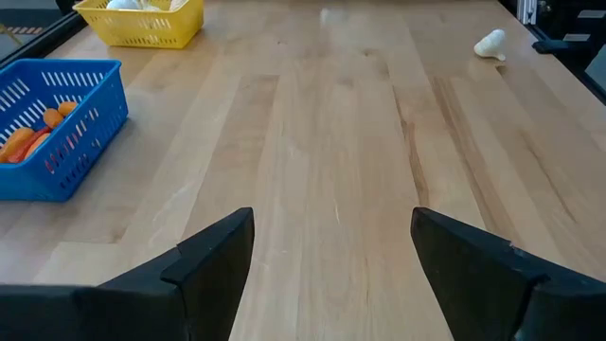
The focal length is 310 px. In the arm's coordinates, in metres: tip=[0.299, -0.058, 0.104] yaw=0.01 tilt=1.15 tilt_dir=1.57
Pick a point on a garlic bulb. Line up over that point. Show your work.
Garlic bulb: pixel (489, 46)
Going straight down, the gripper lands at: (320, 334)
Error right in the picture: about 0.236 m
Error up in the picture: about 0.345 m
Picture right, in the arm's axes = (cos(yaw), sin(yaw)) = (cos(0.01), sin(0.01)) = (1.000, 0.010)
Picture up, in the arm's axes = (-sin(yaw), cos(yaw)) = (-0.010, 1.000)
Move = error right * picture right + error up * picture up = 0.236 * (1.000, 0.010) + 0.345 * (-0.010, 1.000) = (0.233, 0.347) m
Goal = tip + move = (0.299, -0.058) + (0.233, 0.347) = (0.532, 0.289) m
Distance to move = sqrt(0.233^2 + 0.347^2) = 0.418 m
Lined up to begin with (within 0.02 m)? 0.418 >= 0.02, so no
